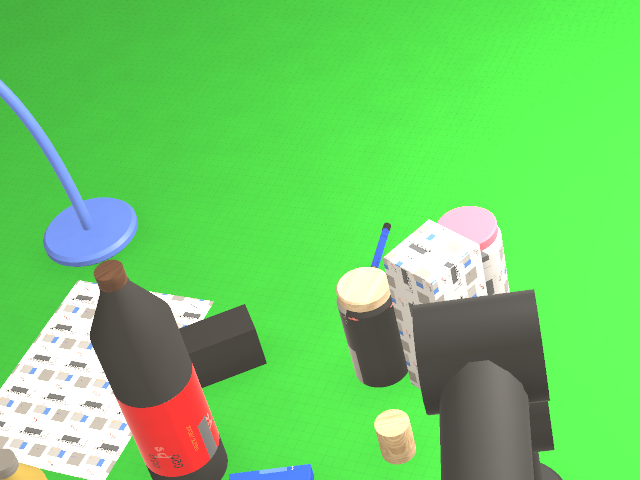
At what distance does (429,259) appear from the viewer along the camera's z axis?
1.391m

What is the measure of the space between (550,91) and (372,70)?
0.931ft

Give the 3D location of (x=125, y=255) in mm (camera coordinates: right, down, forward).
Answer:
(-265, 21, 1815)

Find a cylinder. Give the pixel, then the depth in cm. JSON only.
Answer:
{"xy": [395, 436], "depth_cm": 142.4}

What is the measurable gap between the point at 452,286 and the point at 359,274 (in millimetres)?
135

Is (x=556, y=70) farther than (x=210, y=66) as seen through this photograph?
No

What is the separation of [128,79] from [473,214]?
83.2 cm

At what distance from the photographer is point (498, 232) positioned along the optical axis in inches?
59.19

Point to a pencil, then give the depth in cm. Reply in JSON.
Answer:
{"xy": [381, 245], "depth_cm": 171.2}

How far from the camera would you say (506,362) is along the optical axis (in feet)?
3.384

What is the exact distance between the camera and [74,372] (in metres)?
1.664

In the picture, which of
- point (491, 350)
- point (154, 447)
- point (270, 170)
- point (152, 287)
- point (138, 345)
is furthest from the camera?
point (270, 170)

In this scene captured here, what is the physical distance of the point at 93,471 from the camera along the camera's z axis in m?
1.535

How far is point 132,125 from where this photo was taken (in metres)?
2.045

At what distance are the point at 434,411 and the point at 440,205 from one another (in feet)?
2.382

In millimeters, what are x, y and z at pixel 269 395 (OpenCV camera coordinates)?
(-60, 183, 1569)

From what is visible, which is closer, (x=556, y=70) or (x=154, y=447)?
(x=154, y=447)

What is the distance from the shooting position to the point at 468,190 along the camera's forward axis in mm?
1774

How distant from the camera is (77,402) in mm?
1623
